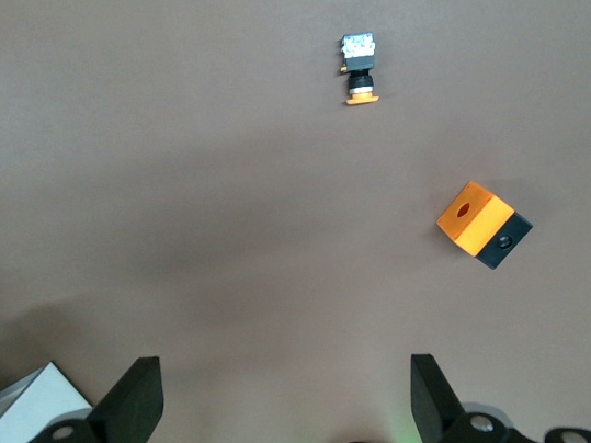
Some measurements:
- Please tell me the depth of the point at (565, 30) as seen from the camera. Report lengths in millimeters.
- about 482 millimeters
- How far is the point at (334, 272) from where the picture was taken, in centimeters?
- about 58.8 centimeters
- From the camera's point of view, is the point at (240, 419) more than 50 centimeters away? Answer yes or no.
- yes
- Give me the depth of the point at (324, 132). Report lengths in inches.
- about 20.7 inches
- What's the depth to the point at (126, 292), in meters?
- about 0.601 meters
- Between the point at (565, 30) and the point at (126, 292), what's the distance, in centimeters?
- about 65.5 centimeters
